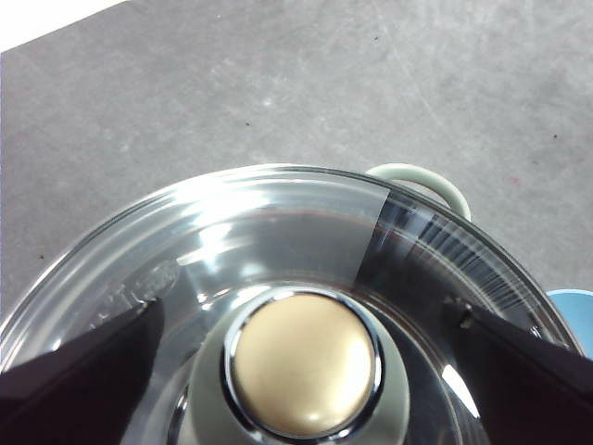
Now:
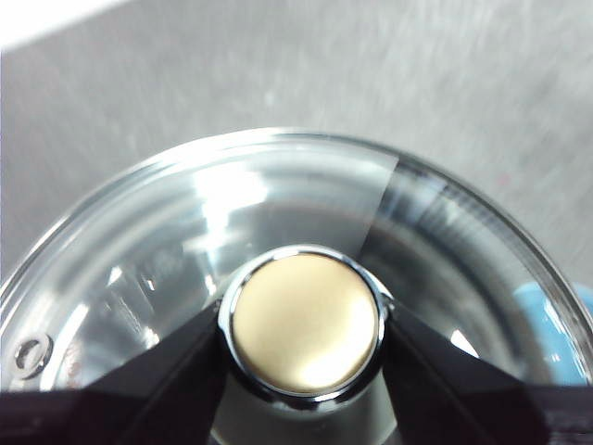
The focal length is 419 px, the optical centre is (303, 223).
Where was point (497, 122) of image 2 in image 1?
[504, 123]
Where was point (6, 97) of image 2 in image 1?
out of view
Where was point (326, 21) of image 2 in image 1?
[325, 25]
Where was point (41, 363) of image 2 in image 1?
hidden
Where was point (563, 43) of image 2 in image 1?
[568, 41]
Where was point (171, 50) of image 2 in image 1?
[166, 56]
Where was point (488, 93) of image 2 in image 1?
[494, 93]
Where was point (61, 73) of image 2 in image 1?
[53, 82]
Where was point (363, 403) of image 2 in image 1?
moved
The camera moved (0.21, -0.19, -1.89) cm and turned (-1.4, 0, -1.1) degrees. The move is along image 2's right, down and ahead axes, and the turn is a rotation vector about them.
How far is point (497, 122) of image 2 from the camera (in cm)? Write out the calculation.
Match in image 1: (504, 123)
Lens distortion: small
Corrected for the turn = (504, 123) rotated by (1.4, 0, 1.1) degrees = (507, 116)
Parallax in x = 507 − 497 = 10 px
Pixels from centre = 507 − 303 = 204 px
Depth = (focal length × move right − pixels from centre × move ahead) / parallax = (419 × 0.21 − 204 × (-1.89)) / 10 = (87.99 − (-385.56)) / 10 = 473.55 / 10 = 47.4 cm
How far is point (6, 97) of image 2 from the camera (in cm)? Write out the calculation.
Match in image 1: out of view, so can't triangulate
Depth ≈ 46.7 cm
